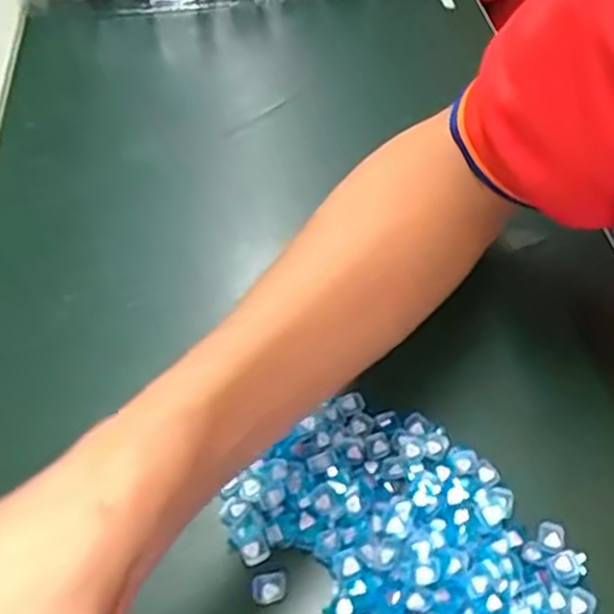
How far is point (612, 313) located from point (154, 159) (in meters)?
0.290

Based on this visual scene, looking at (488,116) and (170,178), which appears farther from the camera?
(170,178)

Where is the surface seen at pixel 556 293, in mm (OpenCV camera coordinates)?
(138, -7, 404)

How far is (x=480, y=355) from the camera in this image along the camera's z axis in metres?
0.399

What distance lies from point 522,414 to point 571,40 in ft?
0.673

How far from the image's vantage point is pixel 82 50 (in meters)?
0.558

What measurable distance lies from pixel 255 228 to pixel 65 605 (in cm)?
27.8

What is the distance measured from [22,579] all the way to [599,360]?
29.8 centimetres

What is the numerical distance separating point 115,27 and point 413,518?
438 millimetres

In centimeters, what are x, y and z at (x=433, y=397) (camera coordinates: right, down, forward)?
(6.7, 4.6, 39.3)

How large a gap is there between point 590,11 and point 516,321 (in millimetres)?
195

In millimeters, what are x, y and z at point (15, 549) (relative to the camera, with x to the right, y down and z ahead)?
(-66, 55, 194)

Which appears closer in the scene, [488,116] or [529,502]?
[488,116]

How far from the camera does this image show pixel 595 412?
0.381 m

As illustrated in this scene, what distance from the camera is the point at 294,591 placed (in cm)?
37.2

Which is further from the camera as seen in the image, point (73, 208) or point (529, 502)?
point (73, 208)

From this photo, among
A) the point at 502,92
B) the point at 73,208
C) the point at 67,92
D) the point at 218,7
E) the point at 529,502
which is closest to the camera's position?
the point at 502,92

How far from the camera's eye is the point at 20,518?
201 millimetres

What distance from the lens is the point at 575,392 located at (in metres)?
0.387

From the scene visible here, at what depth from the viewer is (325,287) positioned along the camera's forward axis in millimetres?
276

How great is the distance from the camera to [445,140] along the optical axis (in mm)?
331

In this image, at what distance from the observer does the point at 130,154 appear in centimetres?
48.3

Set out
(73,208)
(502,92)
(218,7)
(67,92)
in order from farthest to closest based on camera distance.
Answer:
(218,7)
(67,92)
(73,208)
(502,92)
